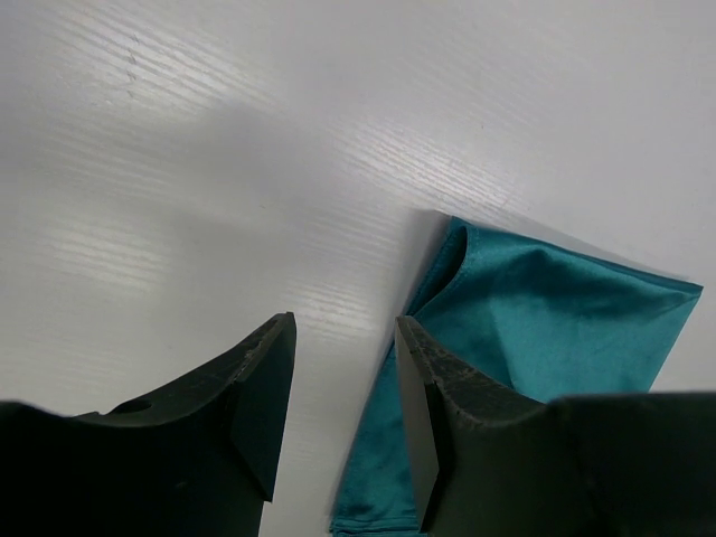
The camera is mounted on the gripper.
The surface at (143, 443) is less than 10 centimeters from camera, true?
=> Yes
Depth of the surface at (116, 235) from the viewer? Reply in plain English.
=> I'd estimate 21.4 centimeters.
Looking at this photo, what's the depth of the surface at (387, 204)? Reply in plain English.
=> It's 25.0 centimeters away.
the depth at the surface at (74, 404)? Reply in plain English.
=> I'd say 23.3 centimeters.
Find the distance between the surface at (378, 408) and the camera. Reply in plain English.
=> The surface at (378, 408) sits about 28.9 centimeters away.
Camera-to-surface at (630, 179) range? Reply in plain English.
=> Looks like 29.6 centimeters.
